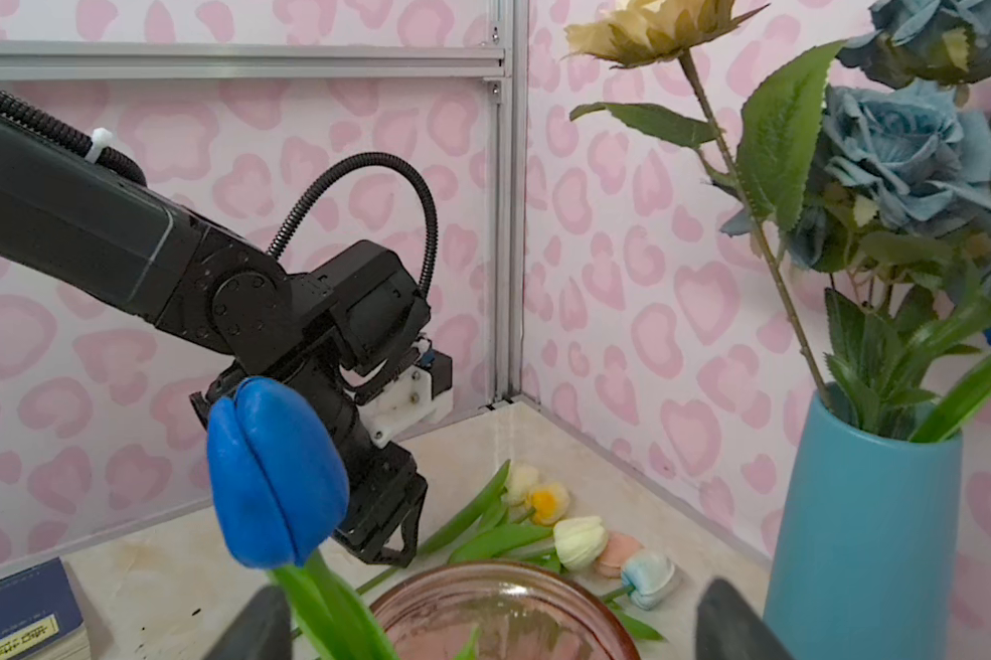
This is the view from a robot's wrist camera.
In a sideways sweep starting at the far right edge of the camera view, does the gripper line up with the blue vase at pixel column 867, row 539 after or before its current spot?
Before
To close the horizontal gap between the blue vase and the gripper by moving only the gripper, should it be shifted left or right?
Right
